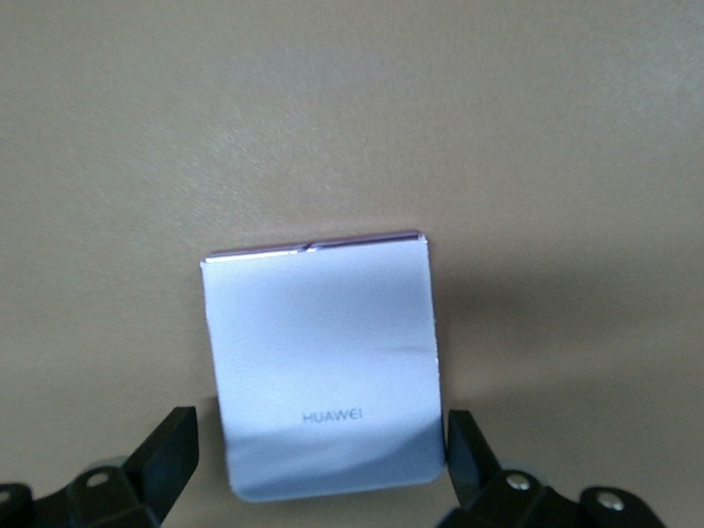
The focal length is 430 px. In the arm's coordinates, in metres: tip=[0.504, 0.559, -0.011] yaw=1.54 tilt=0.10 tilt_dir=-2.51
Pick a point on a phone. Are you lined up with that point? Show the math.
Phone: at (321, 364)
Going straight down, the gripper lands at: (326, 420)
Offset right in the image ≈ 0.001 m
Offset up in the image ≈ 0.027 m
Image right, in the arm's axes = (cos(yaw), sin(yaw)) = (cos(1.54), sin(1.54)) = (0.031, 1.000)
Image up, in the arm's axes = (-sin(yaw), cos(yaw)) = (-1.000, 0.031)
Move = offset right · image right + offset up · image up = 0.001 · (0.031, 1.000) + 0.027 · (-1.000, 0.031) = (-0.027, 0.002) m
Target = tip + move = (0.504, 0.559) + (-0.027, 0.002) = (0.477, 0.561) m
Length of the move = √((-0.027)² + 0.002²) = 0.027 m
Lined up (within 0.02 m)? 0.027 ≥ 0.02, so no
